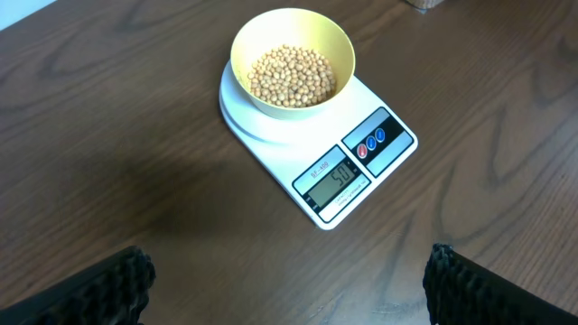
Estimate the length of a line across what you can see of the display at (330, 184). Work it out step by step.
True span ≈ 4.9 cm
Opposite edges: (314, 199), (348, 169)
Apparent span = √((348 - 314)² + (199 - 169)²) = 45 px
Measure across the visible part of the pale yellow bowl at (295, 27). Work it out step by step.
True span ≈ 11.5 cm
Opposite edges: (244, 88), (344, 32)
Apparent span = √((344 - 244)² + (88 - 32)²) = 115 px
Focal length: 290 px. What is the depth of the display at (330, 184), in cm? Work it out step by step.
Depth = focal length · true span / apparent span = 290 · 4.9 / 45 = 31.6 cm
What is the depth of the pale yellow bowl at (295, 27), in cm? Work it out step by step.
Depth = focal length · true span / apparent span = 290 · 11.5 / 115 = 29.0 cm
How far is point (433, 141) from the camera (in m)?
0.344
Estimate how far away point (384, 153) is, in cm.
31.8
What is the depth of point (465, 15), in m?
0.417
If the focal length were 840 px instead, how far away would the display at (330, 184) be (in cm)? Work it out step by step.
Depth = focal length · true span / apparent span = 840 · 4.9 / 45 = 91.5 cm
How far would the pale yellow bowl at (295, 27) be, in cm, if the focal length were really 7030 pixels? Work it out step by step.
Depth = focal length · true span / apparent span = 7030 · 11.5 / 115 = 703.0 cm
